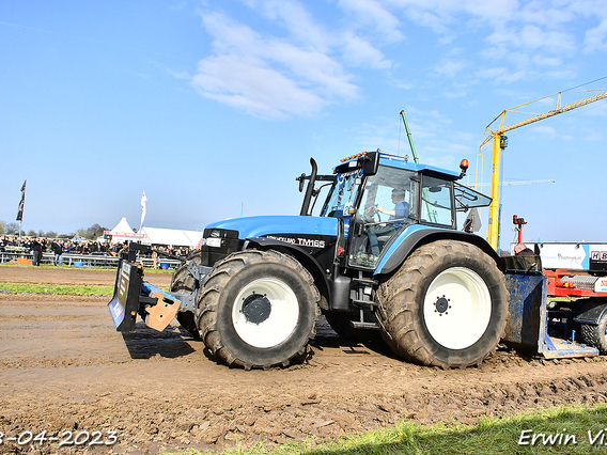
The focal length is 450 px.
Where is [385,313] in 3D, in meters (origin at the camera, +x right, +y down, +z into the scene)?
(0.95, 1.00, 5.28)

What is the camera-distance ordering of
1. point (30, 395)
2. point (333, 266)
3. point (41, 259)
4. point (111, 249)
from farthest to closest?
point (111, 249) > point (41, 259) > point (333, 266) > point (30, 395)

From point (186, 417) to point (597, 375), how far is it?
16.3 feet

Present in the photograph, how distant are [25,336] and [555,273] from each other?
25.6 ft

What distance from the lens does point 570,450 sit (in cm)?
313

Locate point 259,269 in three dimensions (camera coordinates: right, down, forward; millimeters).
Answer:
(-467, 445, 4799)

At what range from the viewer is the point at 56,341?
603cm

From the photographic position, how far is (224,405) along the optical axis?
3.79 metres

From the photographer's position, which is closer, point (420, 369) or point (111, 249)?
point (420, 369)

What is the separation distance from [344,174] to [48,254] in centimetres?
2391

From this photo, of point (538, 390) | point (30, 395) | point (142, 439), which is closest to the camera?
point (142, 439)

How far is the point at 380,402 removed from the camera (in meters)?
4.09

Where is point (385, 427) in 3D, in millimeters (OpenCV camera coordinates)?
(632, 1547, 3501)

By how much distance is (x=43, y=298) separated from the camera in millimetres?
10352

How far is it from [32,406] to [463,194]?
218 inches

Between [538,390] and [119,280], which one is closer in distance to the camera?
[538,390]

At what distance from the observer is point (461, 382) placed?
4855 mm

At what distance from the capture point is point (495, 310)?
224 inches

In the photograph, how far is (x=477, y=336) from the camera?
5662mm

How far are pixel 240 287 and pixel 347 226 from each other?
5.49 feet

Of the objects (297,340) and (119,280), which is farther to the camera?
(119,280)

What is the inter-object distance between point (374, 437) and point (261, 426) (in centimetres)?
85

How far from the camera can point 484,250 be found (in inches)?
238
